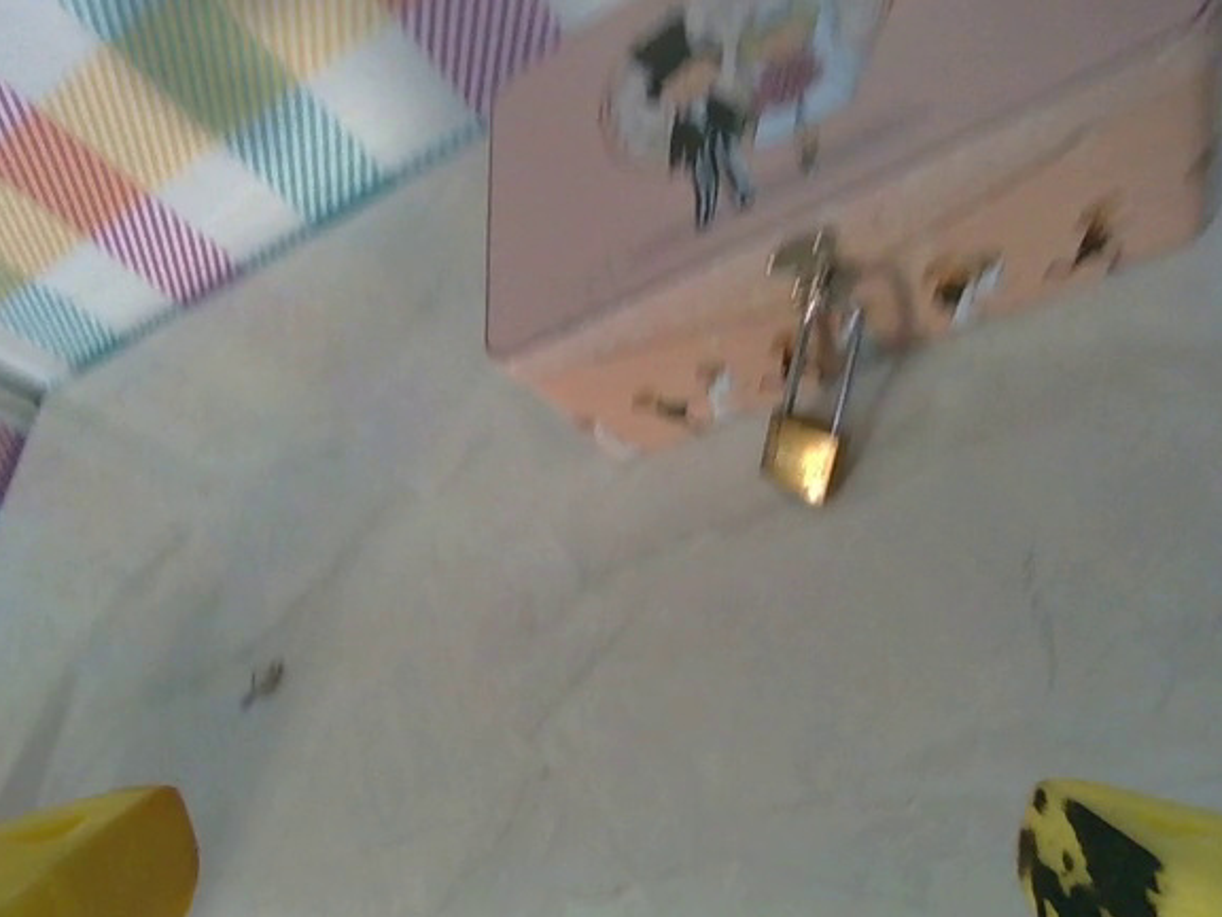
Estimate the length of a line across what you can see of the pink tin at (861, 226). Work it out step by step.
Real size ≈ 25.5 cm
Edge pixels: (491, 226), (1201, 226)
Size in pixels = 1201 − 491 = 710 px
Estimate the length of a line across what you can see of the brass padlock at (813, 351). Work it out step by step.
Real size ≈ 9.5 cm
Edge pixels: (808, 503), (818, 234)
Size in pixels = √((818 − 808)² + (503 − 234)²) = 269 px
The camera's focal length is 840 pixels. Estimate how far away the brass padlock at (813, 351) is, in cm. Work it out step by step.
Distance from the camera = focal length × real size ÷ size in pixels = 840 × 9.5 ÷ 269 = 29.7 cm
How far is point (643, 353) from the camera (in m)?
0.307
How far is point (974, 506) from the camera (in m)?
0.279
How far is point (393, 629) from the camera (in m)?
0.409
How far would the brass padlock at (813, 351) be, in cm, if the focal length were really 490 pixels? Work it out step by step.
Distance from the camera = focal length × real size ÷ size in pixels = 490 × 9.5 ÷ 269 = 17.3 cm
